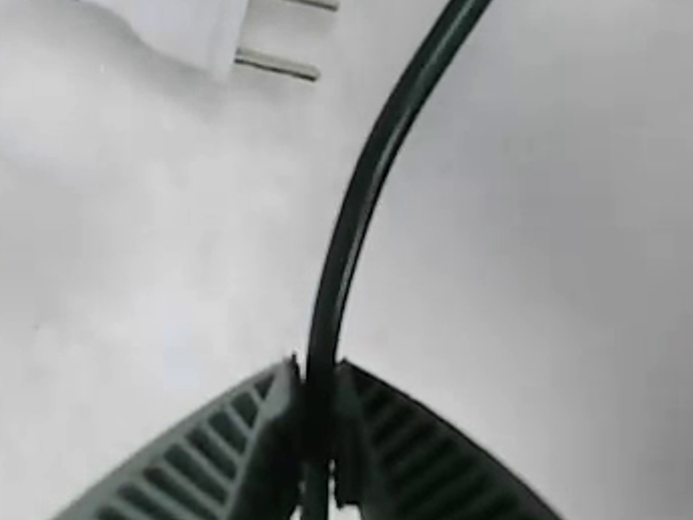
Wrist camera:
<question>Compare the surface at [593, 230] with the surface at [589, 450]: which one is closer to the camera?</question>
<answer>The surface at [593, 230]</answer>
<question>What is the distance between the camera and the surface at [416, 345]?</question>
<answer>181 mm</answer>
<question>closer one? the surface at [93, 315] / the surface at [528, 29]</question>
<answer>The surface at [528, 29]</answer>
